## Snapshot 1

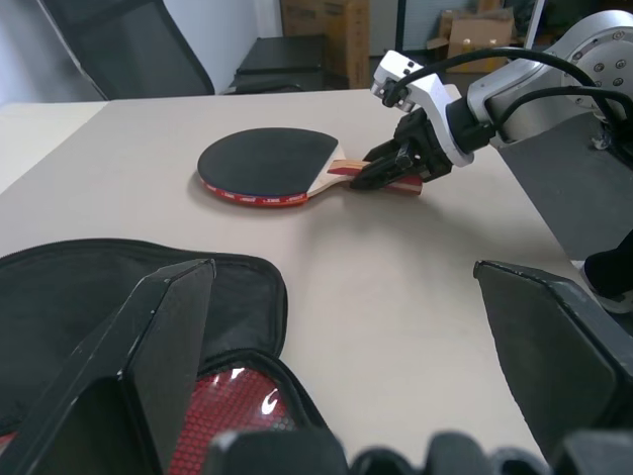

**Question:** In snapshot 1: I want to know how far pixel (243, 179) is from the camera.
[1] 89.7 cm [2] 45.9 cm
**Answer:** 2

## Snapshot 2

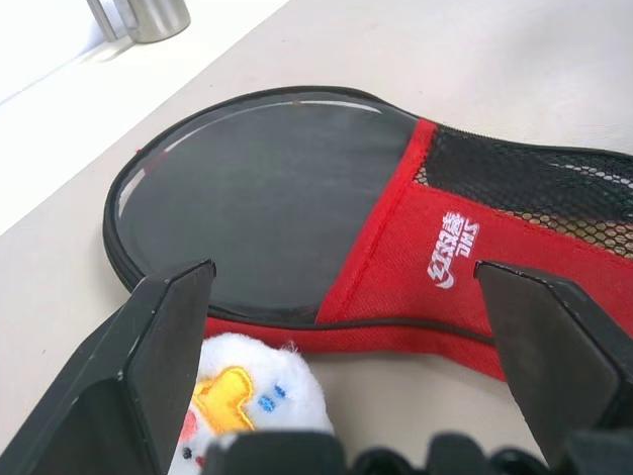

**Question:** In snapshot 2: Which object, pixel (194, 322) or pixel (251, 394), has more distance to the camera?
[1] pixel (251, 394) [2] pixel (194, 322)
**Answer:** 1

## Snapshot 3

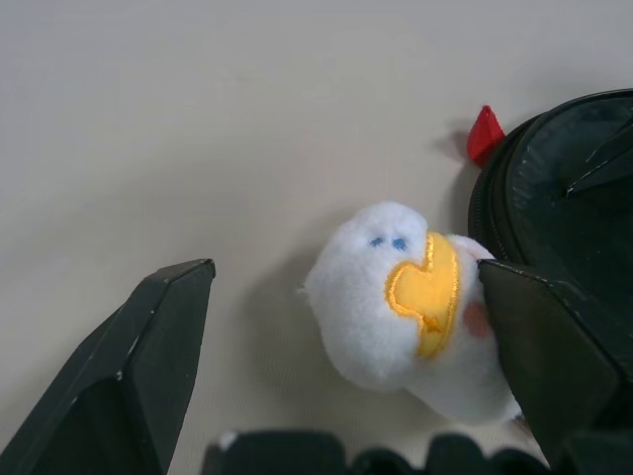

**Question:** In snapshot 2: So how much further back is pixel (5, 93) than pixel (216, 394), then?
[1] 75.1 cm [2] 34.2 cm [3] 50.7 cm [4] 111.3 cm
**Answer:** 2

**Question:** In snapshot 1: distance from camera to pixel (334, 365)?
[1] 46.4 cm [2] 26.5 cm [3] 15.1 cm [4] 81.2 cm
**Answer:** 2

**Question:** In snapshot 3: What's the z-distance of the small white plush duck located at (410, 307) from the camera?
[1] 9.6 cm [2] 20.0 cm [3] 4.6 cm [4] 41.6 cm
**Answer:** 1

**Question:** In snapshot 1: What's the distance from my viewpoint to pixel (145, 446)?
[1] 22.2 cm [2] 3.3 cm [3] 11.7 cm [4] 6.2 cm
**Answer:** 4

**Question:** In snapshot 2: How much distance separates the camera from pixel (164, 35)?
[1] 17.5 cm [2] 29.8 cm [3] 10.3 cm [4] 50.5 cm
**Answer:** 4

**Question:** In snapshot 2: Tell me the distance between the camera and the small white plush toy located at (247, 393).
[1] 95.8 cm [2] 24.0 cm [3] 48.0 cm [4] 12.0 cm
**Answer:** 4

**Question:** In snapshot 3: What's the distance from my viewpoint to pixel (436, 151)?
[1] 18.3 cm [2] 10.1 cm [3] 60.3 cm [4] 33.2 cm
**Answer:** 1

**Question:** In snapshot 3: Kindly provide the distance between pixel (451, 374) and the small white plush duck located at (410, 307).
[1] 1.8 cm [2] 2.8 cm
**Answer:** 1

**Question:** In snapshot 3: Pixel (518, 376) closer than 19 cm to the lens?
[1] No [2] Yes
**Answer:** 2

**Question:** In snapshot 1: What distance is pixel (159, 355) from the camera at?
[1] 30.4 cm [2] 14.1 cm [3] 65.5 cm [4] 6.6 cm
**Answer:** 4

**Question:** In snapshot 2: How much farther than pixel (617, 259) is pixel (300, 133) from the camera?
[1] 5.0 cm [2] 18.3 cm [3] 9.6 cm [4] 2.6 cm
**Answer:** 3

